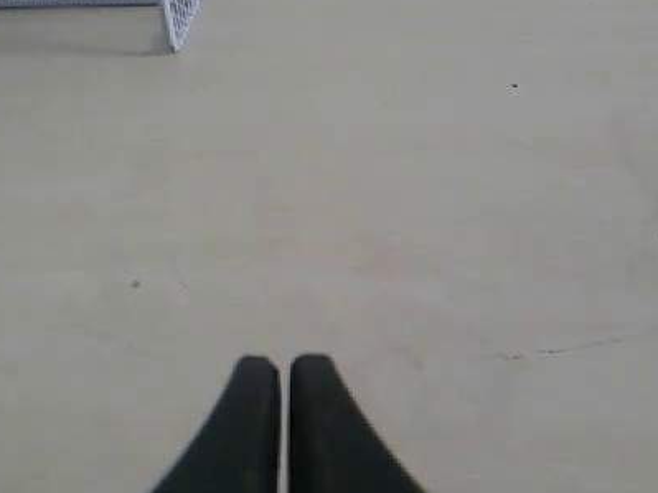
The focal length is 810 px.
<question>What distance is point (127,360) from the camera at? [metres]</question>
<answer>0.35</answer>
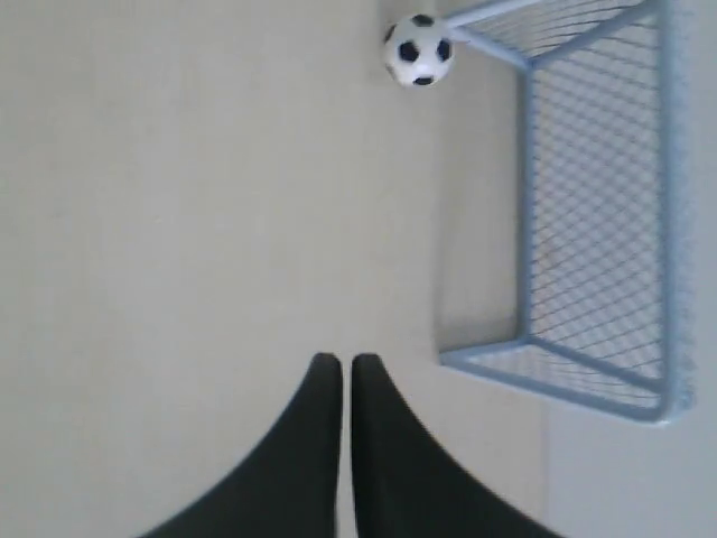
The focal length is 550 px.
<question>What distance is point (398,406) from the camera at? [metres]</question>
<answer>0.09</answer>
